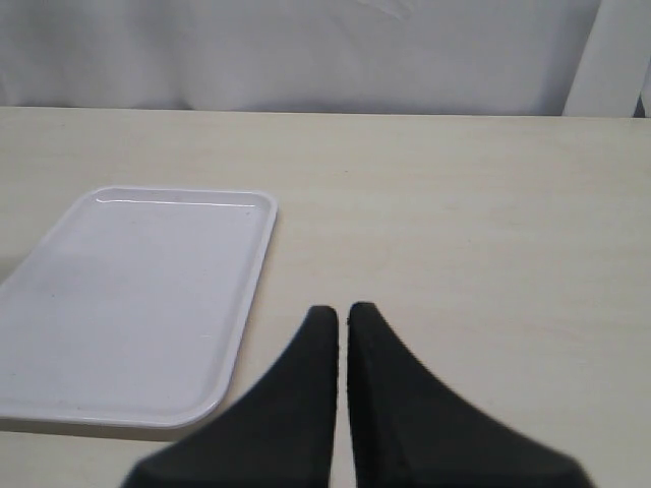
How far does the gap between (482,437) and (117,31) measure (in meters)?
0.681

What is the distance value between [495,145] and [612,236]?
18.3 cm

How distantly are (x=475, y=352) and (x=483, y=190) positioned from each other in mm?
212

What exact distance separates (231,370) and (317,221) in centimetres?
18.0

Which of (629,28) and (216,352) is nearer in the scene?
(216,352)

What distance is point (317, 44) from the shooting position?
2.011 feet

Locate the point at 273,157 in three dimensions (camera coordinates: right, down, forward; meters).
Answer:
(-0.058, -0.077, 0.572)

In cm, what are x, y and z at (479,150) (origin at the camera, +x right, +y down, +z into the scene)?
(17.8, -8.4, 57.8)

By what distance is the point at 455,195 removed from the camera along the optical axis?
501 millimetres

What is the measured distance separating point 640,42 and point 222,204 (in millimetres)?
505

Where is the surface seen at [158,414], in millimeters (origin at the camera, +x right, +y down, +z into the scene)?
(-101, 116, 307)

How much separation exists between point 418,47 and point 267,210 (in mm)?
291

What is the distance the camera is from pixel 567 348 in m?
0.345

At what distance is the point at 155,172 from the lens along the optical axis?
546mm

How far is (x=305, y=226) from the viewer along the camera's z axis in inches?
18.20

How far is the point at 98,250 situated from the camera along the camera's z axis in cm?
43.6

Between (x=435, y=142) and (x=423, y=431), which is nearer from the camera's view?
(x=423, y=431)

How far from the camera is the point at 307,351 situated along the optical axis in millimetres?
91

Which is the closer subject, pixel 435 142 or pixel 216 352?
pixel 216 352

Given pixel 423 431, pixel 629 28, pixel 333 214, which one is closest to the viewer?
pixel 423 431

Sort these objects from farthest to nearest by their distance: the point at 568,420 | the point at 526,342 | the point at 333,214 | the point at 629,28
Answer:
the point at 629,28 → the point at 333,214 → the point at 526,342 → the point at 568,420

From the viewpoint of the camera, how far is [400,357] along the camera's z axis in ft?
0.290

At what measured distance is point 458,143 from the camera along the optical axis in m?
0.592
